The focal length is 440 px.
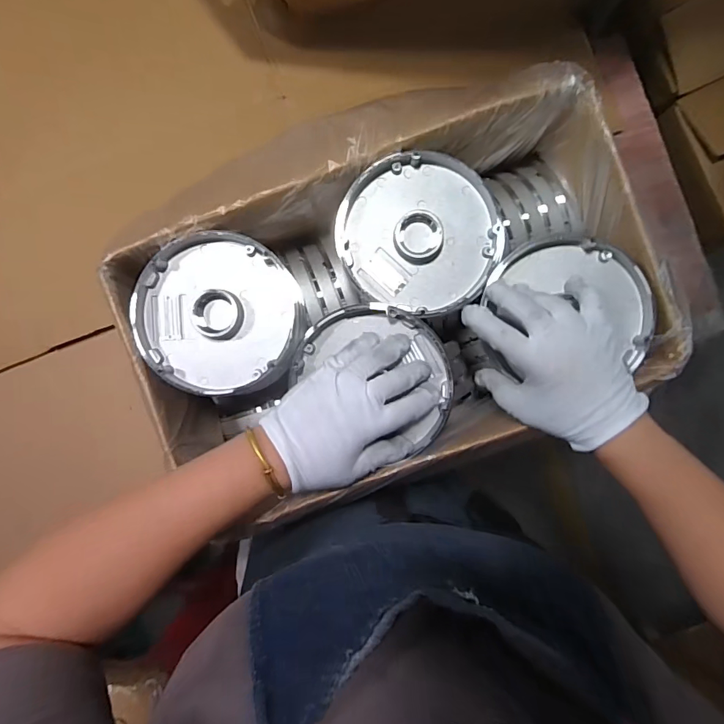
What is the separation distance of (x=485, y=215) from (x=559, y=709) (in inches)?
13.61

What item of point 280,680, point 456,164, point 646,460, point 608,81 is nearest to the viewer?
point 280,680

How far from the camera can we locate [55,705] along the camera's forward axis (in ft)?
0.724

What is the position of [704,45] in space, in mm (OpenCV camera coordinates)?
(518, -479, 660)

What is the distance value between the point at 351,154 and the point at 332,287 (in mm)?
124

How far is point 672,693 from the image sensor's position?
0.205 metres

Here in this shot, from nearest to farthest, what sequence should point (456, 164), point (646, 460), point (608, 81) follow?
point (646, 460) < point (456, 164) < point (608, 81)

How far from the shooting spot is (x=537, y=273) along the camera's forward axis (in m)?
0.391

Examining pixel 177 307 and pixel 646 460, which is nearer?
pixel 646 460

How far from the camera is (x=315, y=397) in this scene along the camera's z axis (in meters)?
0.344

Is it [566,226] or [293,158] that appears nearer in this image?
[293,158]

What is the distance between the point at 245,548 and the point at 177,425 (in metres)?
0.262

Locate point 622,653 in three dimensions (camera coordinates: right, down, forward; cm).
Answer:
(12.7, 14.2, 21.2)

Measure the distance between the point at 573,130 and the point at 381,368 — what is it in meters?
0.276

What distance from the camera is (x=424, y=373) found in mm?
366

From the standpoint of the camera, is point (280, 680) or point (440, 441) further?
point (440, 441)

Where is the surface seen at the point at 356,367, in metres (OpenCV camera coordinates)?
(-0.004, 0.004, 0.354)

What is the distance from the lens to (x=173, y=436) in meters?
0.376

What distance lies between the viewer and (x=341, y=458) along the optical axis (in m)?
0.335

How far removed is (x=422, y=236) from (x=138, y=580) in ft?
1.108

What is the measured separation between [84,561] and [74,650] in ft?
0.156

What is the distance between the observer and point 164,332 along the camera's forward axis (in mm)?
382

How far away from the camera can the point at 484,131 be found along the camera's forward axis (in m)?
0.394
